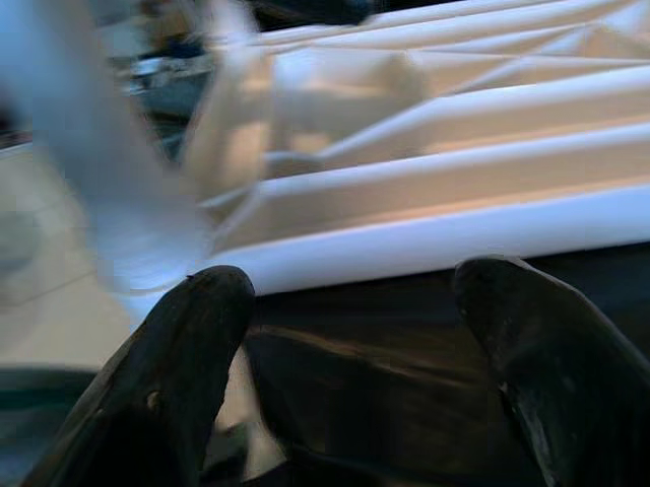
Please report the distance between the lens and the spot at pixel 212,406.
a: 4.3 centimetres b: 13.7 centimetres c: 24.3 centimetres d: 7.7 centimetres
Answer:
d
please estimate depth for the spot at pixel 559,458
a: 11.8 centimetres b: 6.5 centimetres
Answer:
b
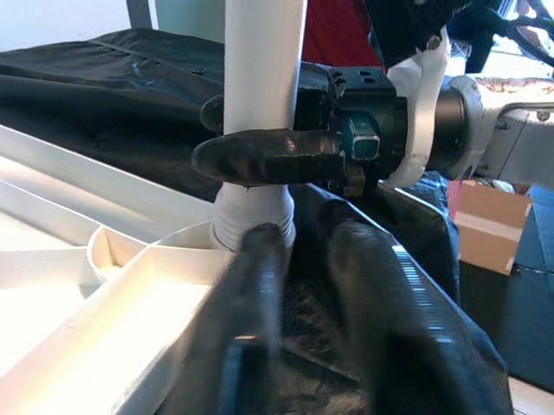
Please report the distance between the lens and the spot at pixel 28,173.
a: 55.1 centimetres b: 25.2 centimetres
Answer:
b
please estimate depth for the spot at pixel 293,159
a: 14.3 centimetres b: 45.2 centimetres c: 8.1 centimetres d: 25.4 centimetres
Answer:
a
